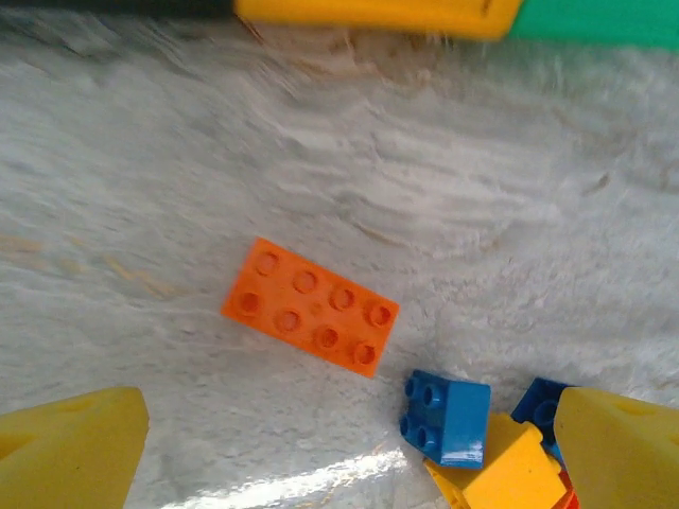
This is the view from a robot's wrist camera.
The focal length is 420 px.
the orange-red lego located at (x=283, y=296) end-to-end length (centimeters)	6.2
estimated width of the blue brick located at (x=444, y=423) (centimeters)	3.4
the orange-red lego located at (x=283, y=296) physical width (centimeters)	3.0
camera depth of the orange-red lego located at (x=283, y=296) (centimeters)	15.5
